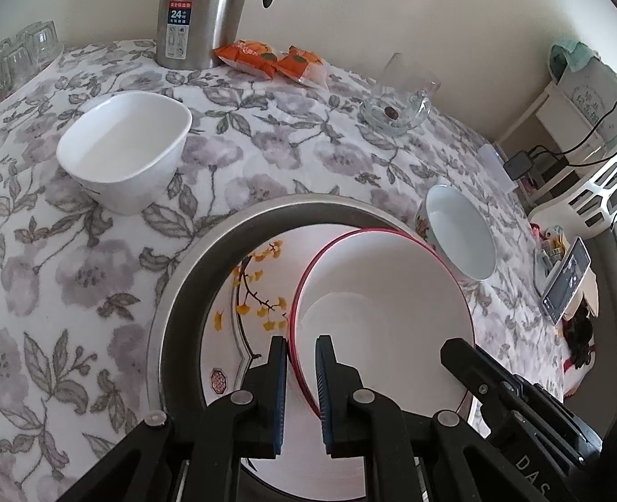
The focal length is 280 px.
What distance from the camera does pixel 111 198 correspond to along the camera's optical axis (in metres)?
0.170

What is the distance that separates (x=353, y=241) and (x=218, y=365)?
99mm

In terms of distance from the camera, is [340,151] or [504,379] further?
[340,151]

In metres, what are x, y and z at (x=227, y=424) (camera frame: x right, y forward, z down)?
(-0.022, 0.062, 0.046)

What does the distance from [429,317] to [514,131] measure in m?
0.730

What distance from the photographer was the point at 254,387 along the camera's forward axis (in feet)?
0.275

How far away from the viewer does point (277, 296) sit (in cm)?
17.8

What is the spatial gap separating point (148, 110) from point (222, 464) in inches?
10.63

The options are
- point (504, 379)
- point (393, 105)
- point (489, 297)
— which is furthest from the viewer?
point (393, 105)

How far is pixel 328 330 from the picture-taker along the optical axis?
0.556 feet

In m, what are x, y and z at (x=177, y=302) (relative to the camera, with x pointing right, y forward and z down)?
(-0.069, 0.132, 0.026)

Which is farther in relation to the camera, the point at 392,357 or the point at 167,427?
the point at 392,357

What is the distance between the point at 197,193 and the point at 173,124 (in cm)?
6.8

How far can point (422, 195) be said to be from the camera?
0.342m

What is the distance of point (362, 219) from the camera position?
0.200 metres

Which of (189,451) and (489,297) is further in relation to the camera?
(489,297)

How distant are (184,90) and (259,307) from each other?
0.296 metres

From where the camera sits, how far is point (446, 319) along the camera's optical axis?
154 millimetres

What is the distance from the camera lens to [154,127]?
214 millimetres

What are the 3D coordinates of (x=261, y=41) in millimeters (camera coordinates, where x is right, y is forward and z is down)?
(-84, 416, -406)

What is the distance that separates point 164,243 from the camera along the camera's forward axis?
0.204 meters

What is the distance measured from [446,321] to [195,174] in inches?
9.56

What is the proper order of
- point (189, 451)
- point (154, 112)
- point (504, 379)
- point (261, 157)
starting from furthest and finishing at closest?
point (261, 157), point (154, 112), point (504, 379), point (189, 451)
